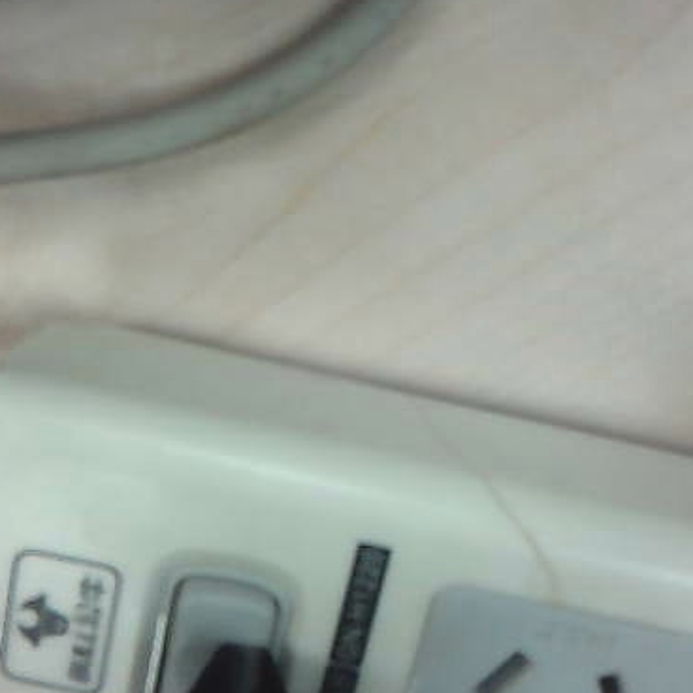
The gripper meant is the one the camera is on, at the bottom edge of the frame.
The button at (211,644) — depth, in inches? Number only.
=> 3.7
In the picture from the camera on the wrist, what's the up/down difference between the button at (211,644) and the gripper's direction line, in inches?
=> 0.1 up
